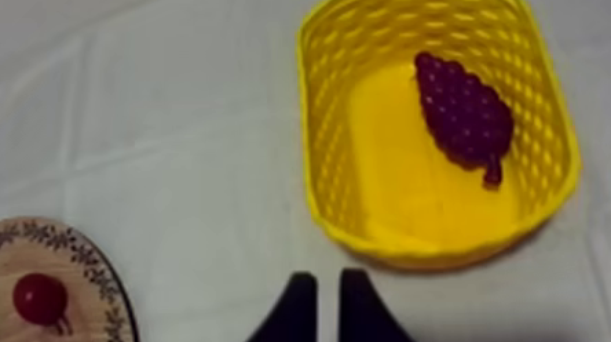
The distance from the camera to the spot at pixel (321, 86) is 418 mm.
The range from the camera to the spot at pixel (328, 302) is 411 mm.
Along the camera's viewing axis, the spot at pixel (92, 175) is 509 mm out.
